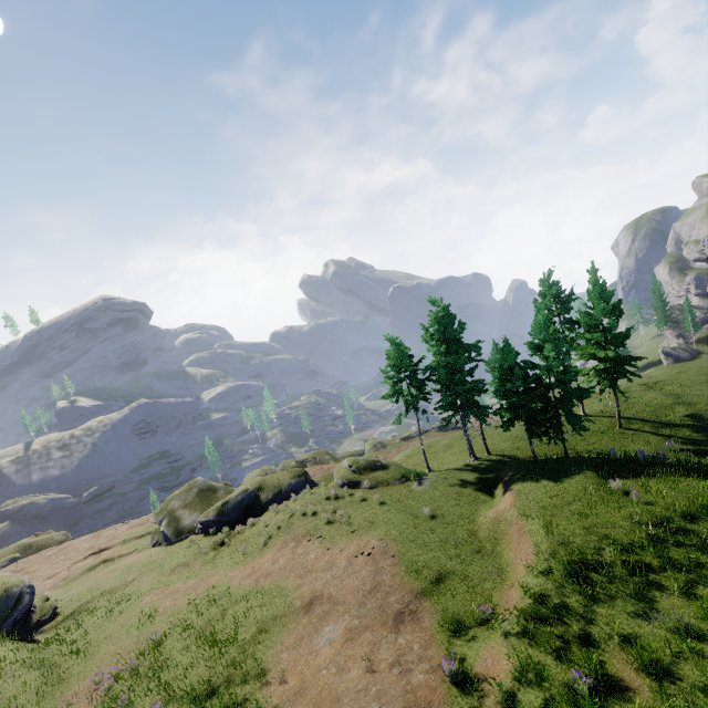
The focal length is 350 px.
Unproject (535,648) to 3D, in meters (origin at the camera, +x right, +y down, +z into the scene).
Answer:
(6.27, 10.15, 12.19)

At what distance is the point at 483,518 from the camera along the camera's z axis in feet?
68.4

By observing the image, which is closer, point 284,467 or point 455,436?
point 455,436

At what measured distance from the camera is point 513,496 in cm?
2067

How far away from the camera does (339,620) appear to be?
17.0 meters

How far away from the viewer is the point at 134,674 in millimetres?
18297

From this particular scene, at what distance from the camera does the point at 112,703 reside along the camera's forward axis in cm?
1644

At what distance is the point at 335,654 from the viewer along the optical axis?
14.9 m

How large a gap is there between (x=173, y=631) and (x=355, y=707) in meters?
14.6

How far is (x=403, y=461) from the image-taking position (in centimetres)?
3712

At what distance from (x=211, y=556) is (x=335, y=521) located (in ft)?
41.8

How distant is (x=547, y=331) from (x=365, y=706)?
833 inches

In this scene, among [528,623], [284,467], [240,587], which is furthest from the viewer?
[284,467]

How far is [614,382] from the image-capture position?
88.9ft

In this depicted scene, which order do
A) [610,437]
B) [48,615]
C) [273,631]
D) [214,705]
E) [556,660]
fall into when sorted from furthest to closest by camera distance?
[48,615]
[610,437]
[273,631]
[214,705]
[556,660]

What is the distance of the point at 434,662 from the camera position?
13359 millimetres

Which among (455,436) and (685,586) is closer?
(685,586)

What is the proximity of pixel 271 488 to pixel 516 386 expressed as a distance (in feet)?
80.9

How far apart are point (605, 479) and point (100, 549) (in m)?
60.6

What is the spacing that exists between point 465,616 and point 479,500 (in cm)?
908

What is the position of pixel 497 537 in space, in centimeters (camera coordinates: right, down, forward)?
(776, 992, 1919)

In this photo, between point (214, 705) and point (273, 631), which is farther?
point (273, 631)

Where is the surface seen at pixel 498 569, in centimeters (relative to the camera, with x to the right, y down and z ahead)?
(653, 973, 1602)
